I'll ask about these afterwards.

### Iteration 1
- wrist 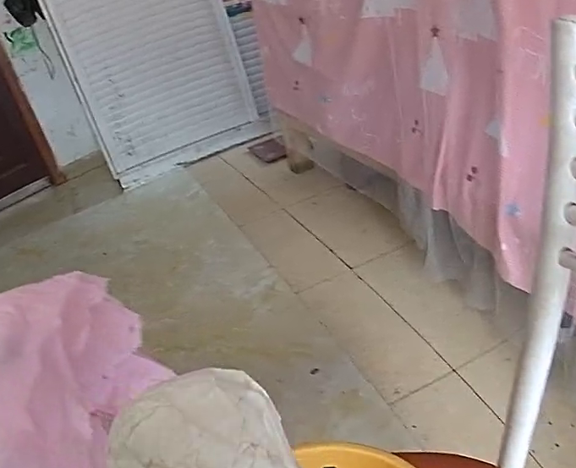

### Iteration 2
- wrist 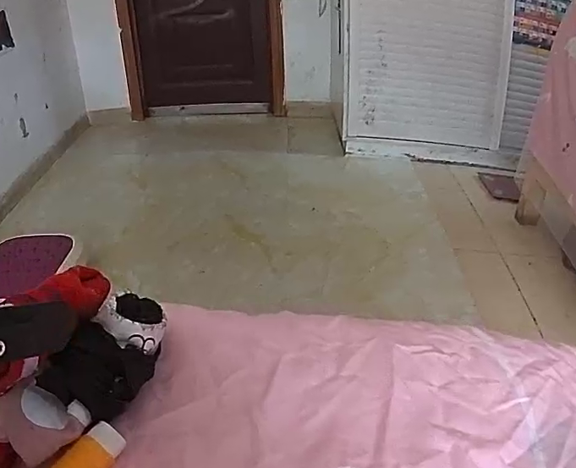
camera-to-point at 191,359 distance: 0.25 m.
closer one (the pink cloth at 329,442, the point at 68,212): The pink cloth at 329,442.
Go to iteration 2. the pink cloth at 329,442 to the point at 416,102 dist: 2.37 m.
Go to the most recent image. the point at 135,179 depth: 2.23 m.
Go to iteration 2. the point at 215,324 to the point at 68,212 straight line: 1.92 m.
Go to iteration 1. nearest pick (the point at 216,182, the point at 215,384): The point at 215,384.
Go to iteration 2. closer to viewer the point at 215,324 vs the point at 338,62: The point at 215,324.
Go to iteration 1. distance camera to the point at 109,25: 2.17 m.
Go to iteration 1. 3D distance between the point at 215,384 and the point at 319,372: 1.15 m.
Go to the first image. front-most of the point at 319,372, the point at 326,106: The point at 319,372.
